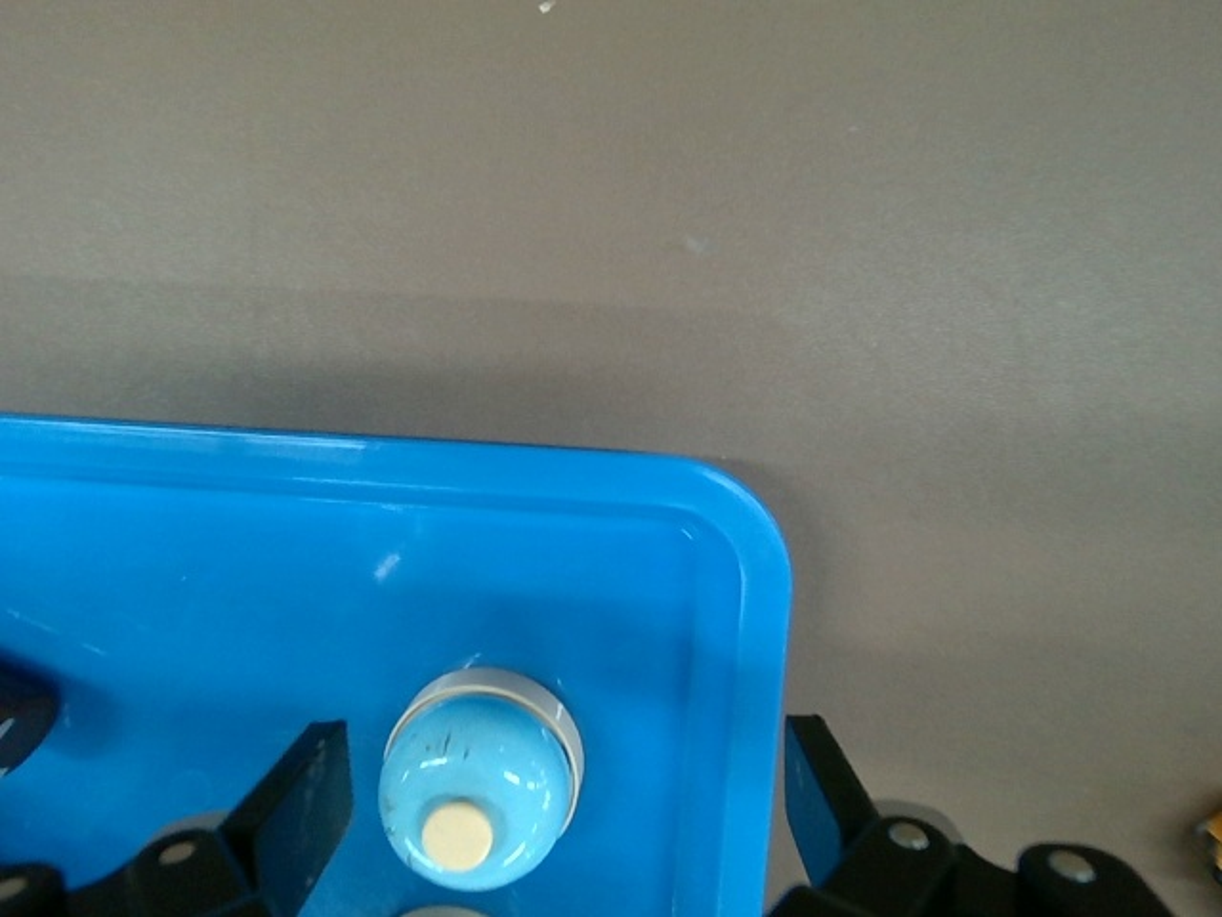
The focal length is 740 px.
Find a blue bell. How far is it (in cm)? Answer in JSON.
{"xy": [476, 782], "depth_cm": 21.2}
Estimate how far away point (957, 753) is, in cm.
24.0
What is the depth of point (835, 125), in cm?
21.8
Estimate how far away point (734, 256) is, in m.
0.22
